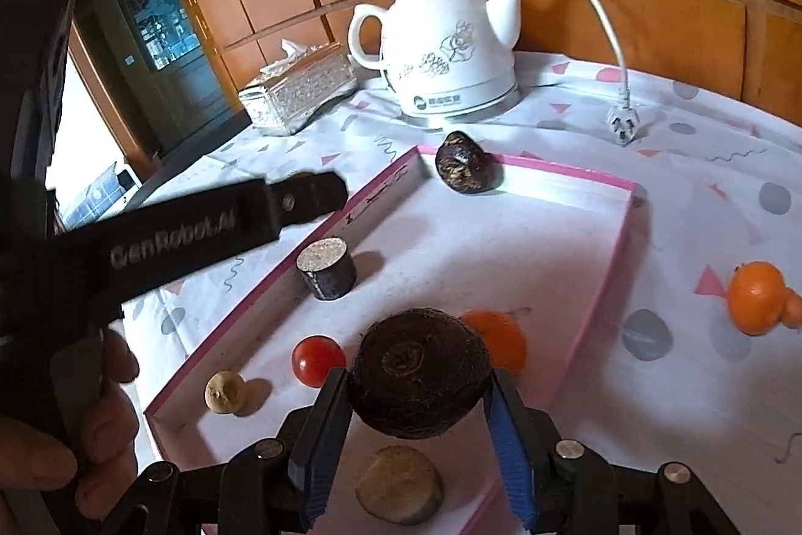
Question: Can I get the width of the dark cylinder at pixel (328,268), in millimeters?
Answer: Approximately 33 mm.

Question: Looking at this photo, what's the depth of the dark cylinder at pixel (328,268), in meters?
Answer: Approximately 0.230 m.

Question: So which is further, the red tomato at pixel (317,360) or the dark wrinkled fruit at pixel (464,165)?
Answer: The dark wrinkled fruit.

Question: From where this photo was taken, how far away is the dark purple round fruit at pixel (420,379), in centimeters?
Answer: Approximately 10.4 cm.

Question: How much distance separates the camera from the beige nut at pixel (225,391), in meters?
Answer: Approximately 0.189 m.

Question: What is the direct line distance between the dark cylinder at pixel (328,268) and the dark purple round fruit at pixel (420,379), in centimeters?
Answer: Approximately 14.2 cm.

